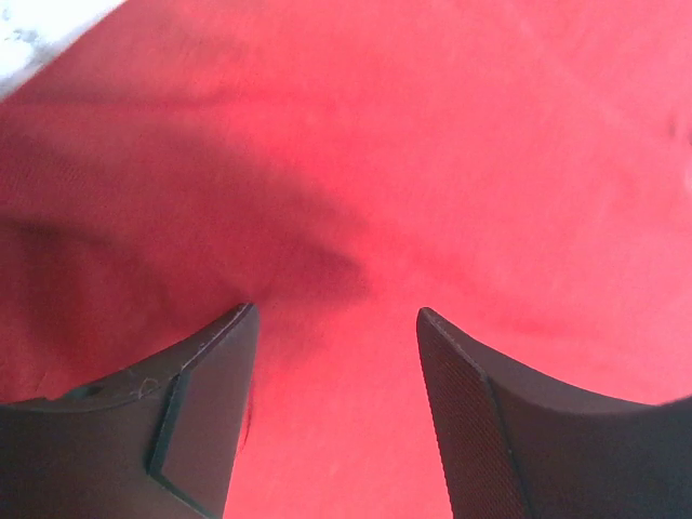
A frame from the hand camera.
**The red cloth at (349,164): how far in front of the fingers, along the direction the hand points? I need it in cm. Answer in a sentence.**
Ignoring sideways offset, the red cloth at (349,164) is ahead of the fingertips along the gripper's axis by 4.1 centimeters.

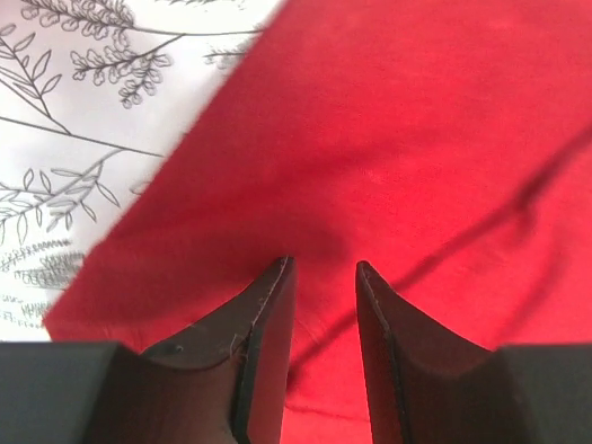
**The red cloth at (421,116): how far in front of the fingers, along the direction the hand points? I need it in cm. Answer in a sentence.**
Ignoring sideways offset, the red cloth at (421,116) is ahead of the fingertips along the gripper's axis by 2.9 centimeters.

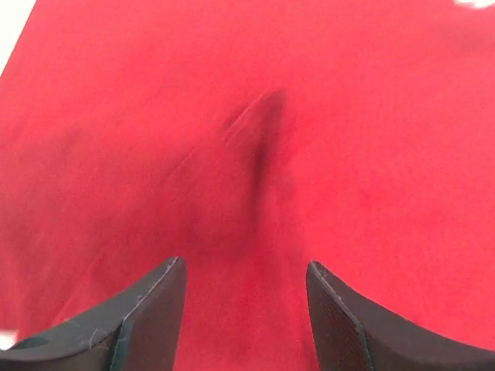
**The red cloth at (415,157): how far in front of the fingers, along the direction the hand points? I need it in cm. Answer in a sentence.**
Ignoring sideways offset, the red cloth at (415,157) is ahead of the fingertips along the gripper's axis by 8.2 centimeters.

